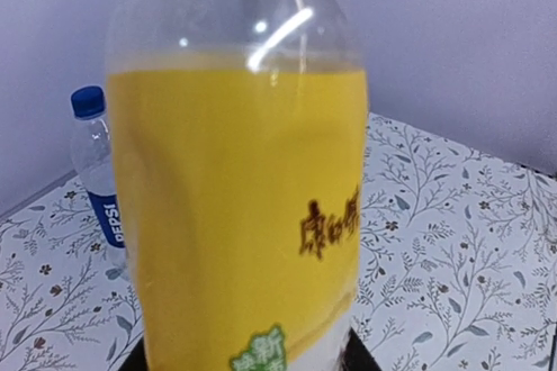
(1) Drawing a vertical line through the cap at (88,100), how many of the bottle at (237,83) and the cap at (88,100) lie strictly to its right in the picture: one or none?
(A) one
(B) none
Solution: A
(2) If I slice the image with a vertical cut through the gripper, which piece, left or right, would not contain the cap at (88,100)?
(A) left
(B) right
Solution: B
(3) If the two were slid sideways, each keeping its distance from the camera, until they overlapped in the picture, which of the cap at (88,100) or the bottle at (237,83) would be on top?
(A) the bottle
(B) the cap
Solution: A
(4) Relative to the cap at (88,100), does the bottle at (237,83) belong to the foreground or the background of the shot?
(A) the background
(B) the foreground
Solution: B
